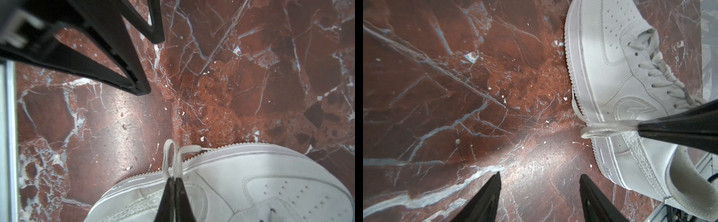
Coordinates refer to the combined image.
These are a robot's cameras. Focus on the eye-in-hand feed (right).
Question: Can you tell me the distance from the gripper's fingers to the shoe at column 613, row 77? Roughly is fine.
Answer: 0.14 meters.

